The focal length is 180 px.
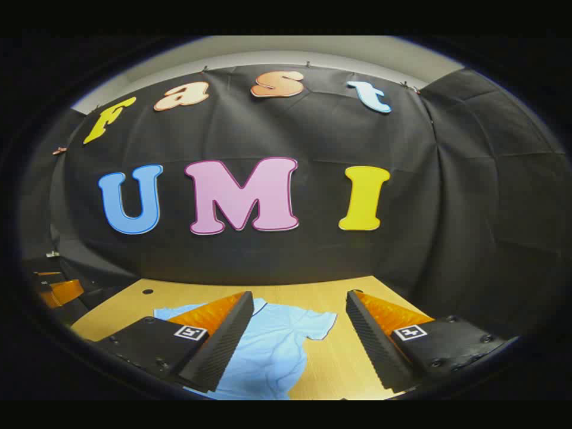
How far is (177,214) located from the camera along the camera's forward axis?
0.530 meters

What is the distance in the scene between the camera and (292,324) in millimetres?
415

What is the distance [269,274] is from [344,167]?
514 mm

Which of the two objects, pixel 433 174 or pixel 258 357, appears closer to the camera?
pixel 258 357

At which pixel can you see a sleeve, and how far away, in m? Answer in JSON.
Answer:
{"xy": [316, 325], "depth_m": 0.412}

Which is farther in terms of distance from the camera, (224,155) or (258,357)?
(224,155)

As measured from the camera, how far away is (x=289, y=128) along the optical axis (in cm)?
50.6

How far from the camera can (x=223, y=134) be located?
1.574 ft

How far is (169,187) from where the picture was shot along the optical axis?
1.629ft

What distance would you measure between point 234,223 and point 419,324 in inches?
22.29

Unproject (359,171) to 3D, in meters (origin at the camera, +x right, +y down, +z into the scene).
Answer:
(0.248, -0.173, 0.567)

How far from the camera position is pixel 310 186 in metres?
0.567

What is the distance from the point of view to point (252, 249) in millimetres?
610

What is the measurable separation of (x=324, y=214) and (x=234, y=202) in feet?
0.978

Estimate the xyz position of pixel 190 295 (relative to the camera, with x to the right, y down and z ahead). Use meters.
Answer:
(-0.388, 0.349, 0.566)

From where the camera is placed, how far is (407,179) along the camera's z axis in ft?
1.944

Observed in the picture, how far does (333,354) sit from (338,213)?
0.505 m
